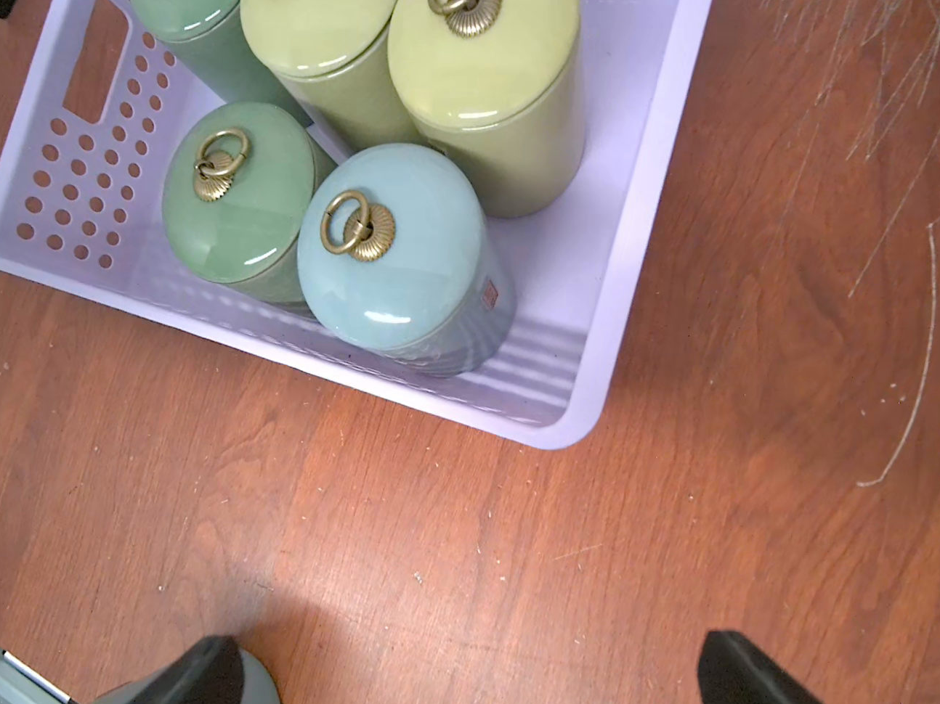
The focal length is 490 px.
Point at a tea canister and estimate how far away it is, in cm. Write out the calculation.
Location: (406, 283)
Opposite edges: (309, 305), (487, 231)
Span in the image = √((487 − 309)² + (305 − 231)²) = 193 px
Actual span ≈ 7.4 cm
Depth = focal length × actual span ÷ span in the image = 490 × 7.4 ÷ 193 = 18.8 cm
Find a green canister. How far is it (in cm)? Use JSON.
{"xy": [246, 168], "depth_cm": 20.8}
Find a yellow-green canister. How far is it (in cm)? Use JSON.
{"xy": [314, 5], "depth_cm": 20.5}
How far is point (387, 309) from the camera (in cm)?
18.3
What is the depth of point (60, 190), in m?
0.28
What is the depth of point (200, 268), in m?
0.21
